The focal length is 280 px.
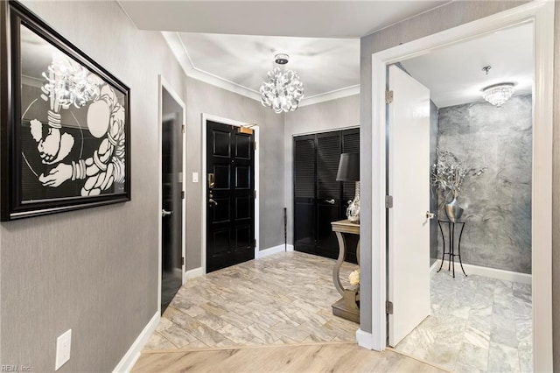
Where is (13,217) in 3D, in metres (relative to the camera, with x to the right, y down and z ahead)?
(-0.93, 0.11, 0.98)

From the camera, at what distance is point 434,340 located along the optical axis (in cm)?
216

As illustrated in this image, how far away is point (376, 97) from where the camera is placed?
199 cm

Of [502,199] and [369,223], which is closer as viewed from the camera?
[369,223]

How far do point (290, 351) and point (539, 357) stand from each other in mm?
1402

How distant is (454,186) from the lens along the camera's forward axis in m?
3.76

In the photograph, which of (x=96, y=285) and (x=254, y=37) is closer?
(x=96, y=285)

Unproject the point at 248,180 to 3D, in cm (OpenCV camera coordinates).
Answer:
(-49, -9, 429)

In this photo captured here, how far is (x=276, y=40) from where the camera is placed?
2721mm

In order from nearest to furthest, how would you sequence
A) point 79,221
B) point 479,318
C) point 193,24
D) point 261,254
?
point 79,221
point 193,24
point 479,318
point 261,254

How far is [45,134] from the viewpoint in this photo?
1.12m

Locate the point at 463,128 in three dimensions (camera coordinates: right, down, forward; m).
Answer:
(2.50, -0.79, 3.80)

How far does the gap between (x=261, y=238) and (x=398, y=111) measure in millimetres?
3055

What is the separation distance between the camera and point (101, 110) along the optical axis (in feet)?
4.93

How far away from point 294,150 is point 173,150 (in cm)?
243

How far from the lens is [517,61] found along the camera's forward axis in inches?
102

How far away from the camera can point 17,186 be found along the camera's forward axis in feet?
3.27

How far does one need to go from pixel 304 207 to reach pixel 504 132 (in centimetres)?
292

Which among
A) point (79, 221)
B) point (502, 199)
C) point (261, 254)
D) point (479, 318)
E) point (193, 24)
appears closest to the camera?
point (79, 221)

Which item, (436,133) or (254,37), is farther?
(436,133)

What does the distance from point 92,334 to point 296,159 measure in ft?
12.7

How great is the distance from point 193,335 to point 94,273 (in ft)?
3.55

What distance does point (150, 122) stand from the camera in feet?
7.39
